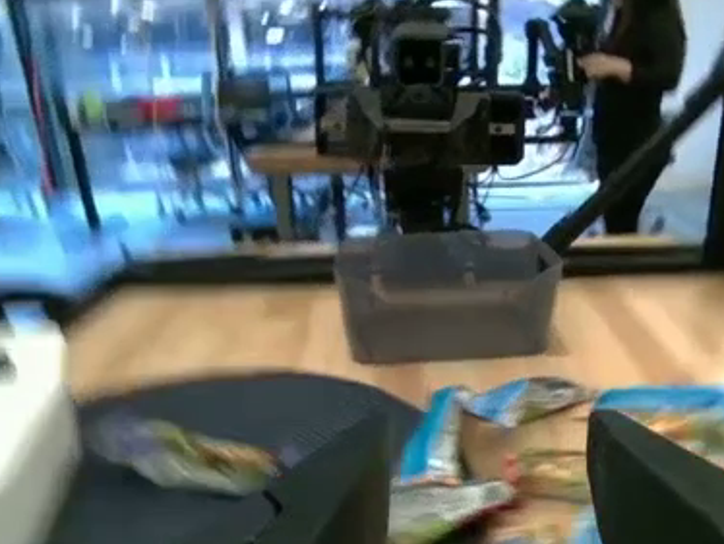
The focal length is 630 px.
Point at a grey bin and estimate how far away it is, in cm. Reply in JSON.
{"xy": [446, 291], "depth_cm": 53.8}
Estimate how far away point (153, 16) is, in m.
3.906
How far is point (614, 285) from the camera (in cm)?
73.8
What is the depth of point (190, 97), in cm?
406.4
